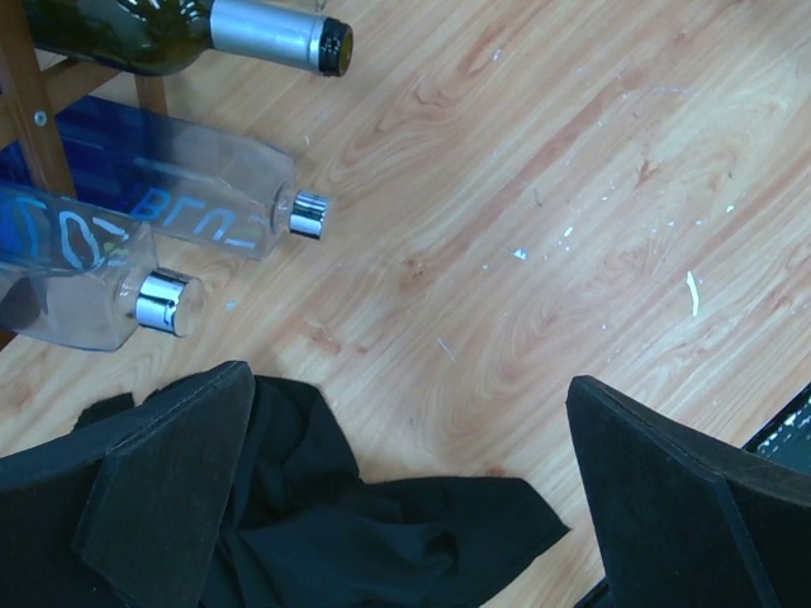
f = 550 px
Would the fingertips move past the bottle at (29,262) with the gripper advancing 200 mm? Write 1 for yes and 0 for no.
1
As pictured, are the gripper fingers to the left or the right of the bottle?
Right
